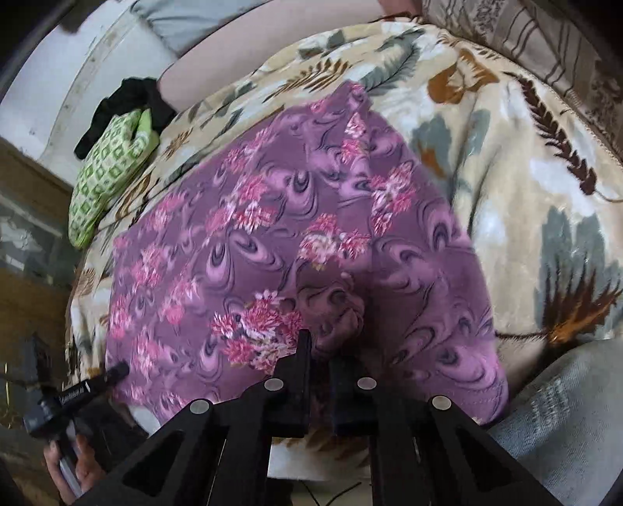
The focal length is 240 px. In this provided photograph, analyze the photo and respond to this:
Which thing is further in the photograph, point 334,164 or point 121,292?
point 121,292

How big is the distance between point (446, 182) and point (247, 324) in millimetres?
165

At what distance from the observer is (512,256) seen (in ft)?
0.344

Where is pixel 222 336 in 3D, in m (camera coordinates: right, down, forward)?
(-0.059, 0.040, 0.146)

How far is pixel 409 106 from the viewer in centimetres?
19.2

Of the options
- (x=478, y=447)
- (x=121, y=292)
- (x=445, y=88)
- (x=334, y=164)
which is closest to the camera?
(x=478, y=447)

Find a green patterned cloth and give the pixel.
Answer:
(109, 171)

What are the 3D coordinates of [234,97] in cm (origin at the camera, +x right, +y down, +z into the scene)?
(-18.3, -41.8, 42.4)

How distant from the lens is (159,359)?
0.600ft

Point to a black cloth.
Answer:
(132, 93)

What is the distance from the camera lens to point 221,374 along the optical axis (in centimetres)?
14.1

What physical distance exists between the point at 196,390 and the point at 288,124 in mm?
219

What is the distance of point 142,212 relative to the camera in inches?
15.49

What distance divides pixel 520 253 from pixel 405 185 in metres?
0.086

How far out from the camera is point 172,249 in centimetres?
20.6

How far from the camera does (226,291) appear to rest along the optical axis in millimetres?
149

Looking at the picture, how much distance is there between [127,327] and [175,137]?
54.8 centimetres

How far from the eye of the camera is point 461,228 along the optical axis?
0.374ft

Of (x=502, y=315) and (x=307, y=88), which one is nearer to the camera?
(x=502, y=315)
